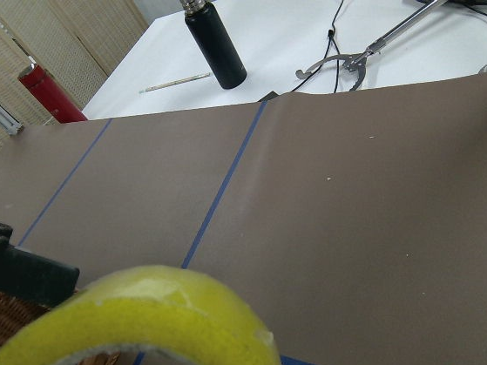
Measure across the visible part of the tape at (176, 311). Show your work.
True size ≈ 9.0 cm
Opposite edges: (8, 342), (273, 342)
Apparent size = 273 - 8 = 265 px
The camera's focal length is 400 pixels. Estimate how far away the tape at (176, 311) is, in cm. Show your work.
Distance = focal length * true size / apparent size = 400 * 9.0 / 265 = 13.6 cm
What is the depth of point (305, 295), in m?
0.43
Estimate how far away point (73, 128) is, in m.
0.99
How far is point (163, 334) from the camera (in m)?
0.12
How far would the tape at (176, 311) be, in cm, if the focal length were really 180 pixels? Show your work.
Distance = focal length * true size / apparent size = 180 * 9.0 / 265 = 6.1 cm
